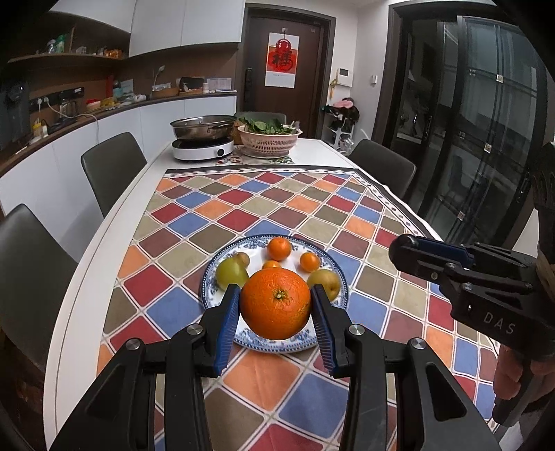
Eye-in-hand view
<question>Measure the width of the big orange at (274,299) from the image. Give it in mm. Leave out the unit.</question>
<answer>36</answer>
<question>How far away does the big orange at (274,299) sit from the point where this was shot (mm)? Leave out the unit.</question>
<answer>99</answer>
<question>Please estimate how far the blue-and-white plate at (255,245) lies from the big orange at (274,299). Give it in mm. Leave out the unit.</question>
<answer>277</answer>
